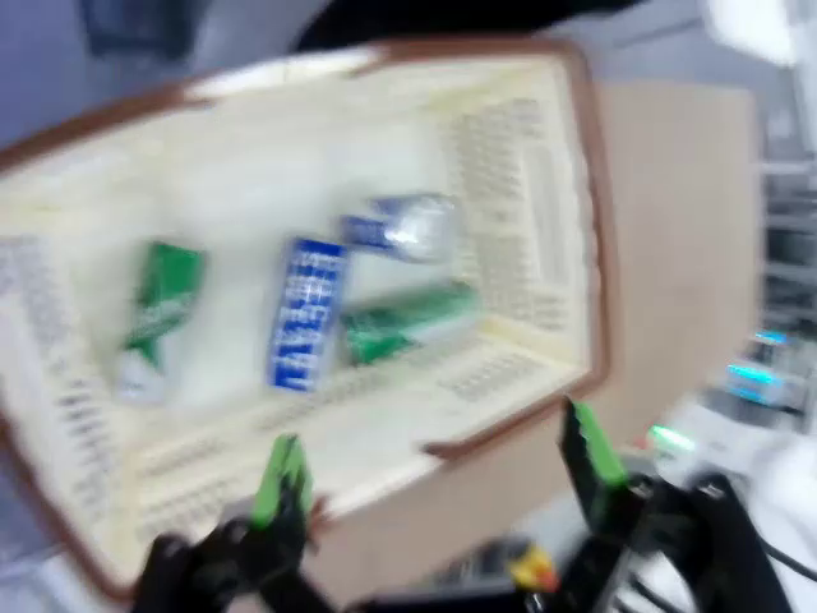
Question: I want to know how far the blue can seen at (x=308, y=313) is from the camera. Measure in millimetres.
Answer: 387 millimetres

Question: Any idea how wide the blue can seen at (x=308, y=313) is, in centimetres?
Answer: 5.2 centimetres

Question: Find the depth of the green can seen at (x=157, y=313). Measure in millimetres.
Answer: 342 millimetres

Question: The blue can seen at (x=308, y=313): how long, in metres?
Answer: 0.133 metres

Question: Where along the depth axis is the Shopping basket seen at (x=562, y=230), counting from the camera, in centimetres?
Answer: 31.9 centimetres

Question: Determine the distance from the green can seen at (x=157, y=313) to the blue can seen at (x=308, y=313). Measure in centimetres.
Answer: 12.9 centimetres

